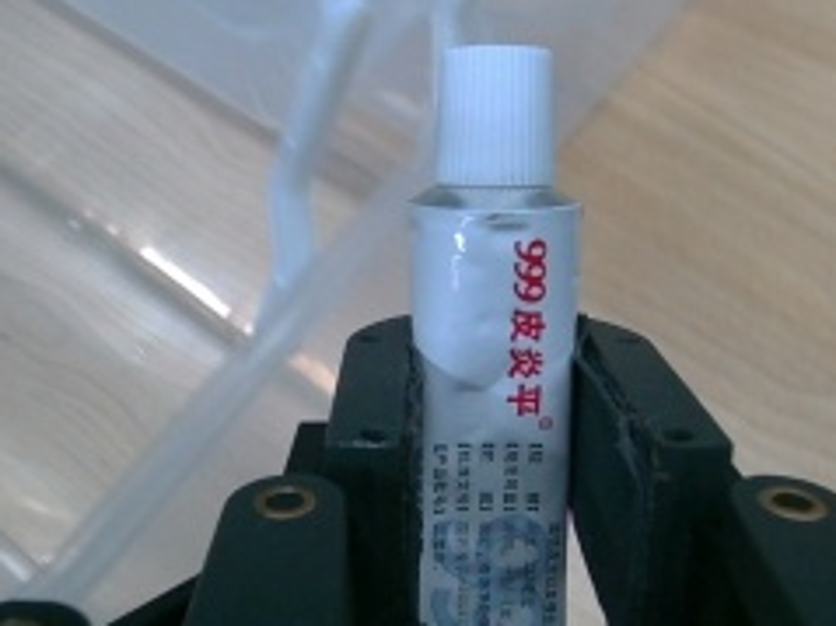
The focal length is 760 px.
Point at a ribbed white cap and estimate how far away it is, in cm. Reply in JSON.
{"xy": [494, 113], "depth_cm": 8.9}
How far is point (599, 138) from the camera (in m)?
0.293
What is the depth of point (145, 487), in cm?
24.4
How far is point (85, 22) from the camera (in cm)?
32.3
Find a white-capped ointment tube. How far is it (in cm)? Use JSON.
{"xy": [494, 253], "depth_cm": 8.7}
